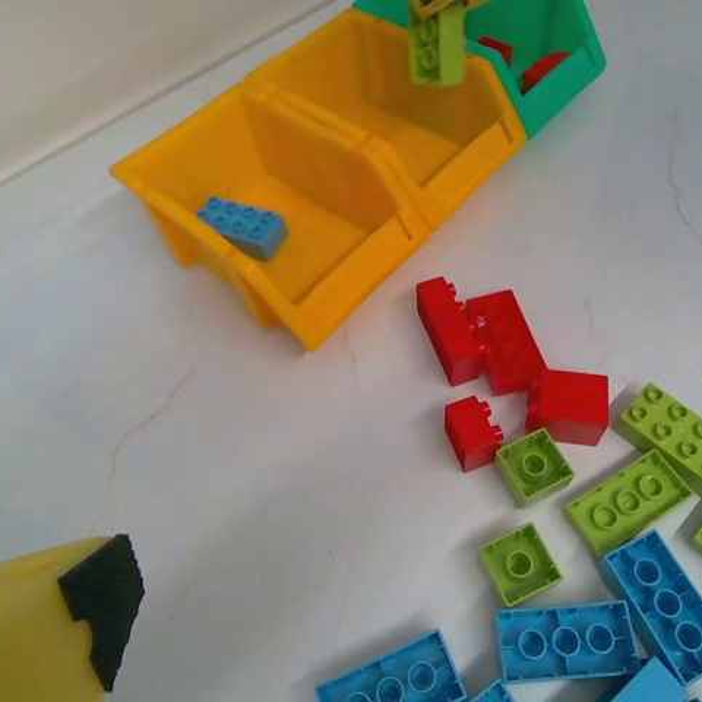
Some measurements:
left/right distance from the fingertips to the blue lego at x=559, y=642

right 6.9 centimeters

Camera view: the blue brick at x=676, y=628 left or right of the gripper?

right

Along the gripper's pointing direction, how far is the fingertip plane from the blue lego at x=559, y=642?

around 11.6 centimeters

Along the approach vector, what's the offset from the TCP to the blue brick at x=676, y=628?

around 11.8 centimeters

From what the wrist cam shows, up or down to be dead-on the blue brick at x=676, y=628?

down

